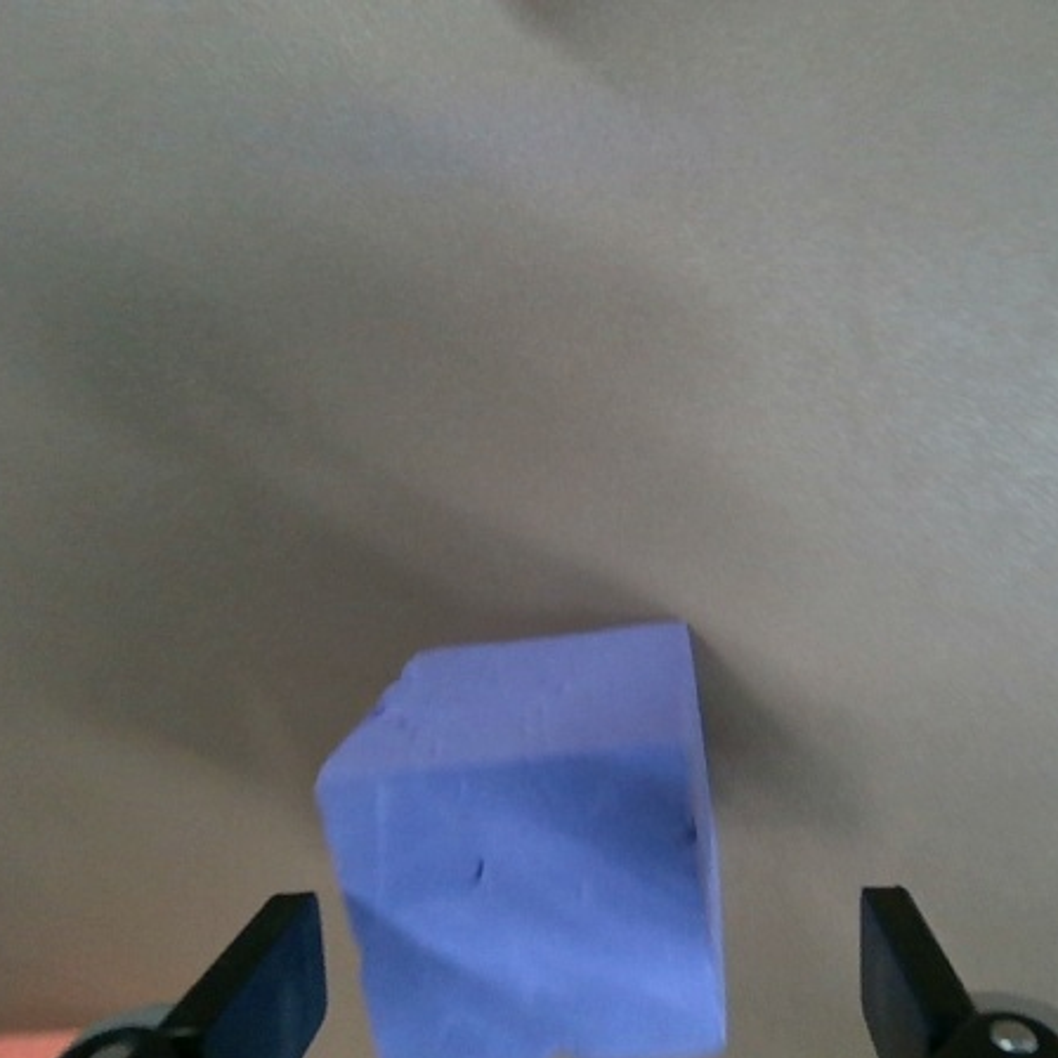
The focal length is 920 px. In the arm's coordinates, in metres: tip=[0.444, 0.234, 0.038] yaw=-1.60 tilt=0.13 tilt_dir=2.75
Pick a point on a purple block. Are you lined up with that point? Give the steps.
Purple block: at (534, 863)
Where the gripper would land: (595, 903)
Gap right in the picture ~ -0.006 m
Gap up in the picture ~ 0.021 m
Picture right, in the arm's axes = (cos(yaw), sin(yaw)) = (cos(-1.60), sin(-1.60)) = (-0.029, -1.000)
Picture up, in the arm's axes = (-sin(yaw), cos(yaw)) = (1.000, -0.029)
Move = gap right * picture right + gap up * picture up = -0.006 * (-0.029, -1.000) + 0.021 * (1.000, -0.029) = (0.021, 0.005) m
Target = tip + move = (0.444, 0.234) + (0.021, 0.005) = (0.465, 0.239) m
Length of the move = sqrt(0.021**2 + 0.005**2) = 0.022 m
Lined up (within 0.02 m)? 0.022 >= 0.02, so no
